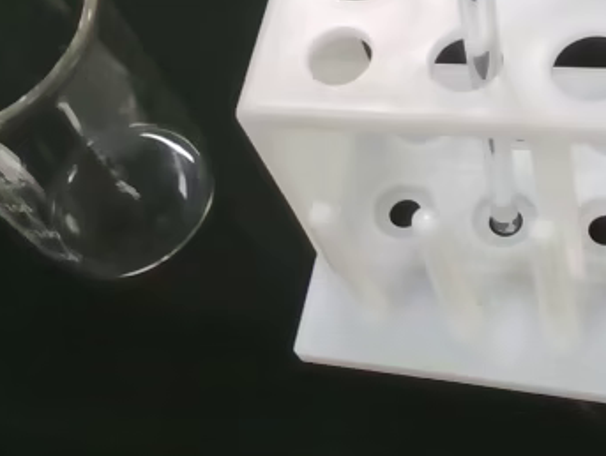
Operator: what's the real distance the point at column 511, row 103 to the point at column 174, row 296
Robot: 0.143 m
Operator: Find the distance between the point at column 525, row 135 and the camera.
Robot: 0.234 m
Operator: Please report the distance between the lens and the point at column 423, row 225.
Robot: 0.260 m
Operator: Kindly provide the distance between the point at column 423, row 225 and the point at column 320, row 124.
Robot: 0.036 m
Operator: Give me the range from the camera to the point at column 78, row 285.
Robot: 0.349 m
Operator: The point at column 174, row 296 — depth?
Robot: 0.339 m
Operator: Please compare the point at column 596, row 382 and the point at column 511, row 103 and say which is nearer to the camera.
Robot: The point at column 511, row 103
Operator: Report the point-to-point distance between the point at column 525, row 135 and the point at column 78, row 285.
Robot: 0.171 m
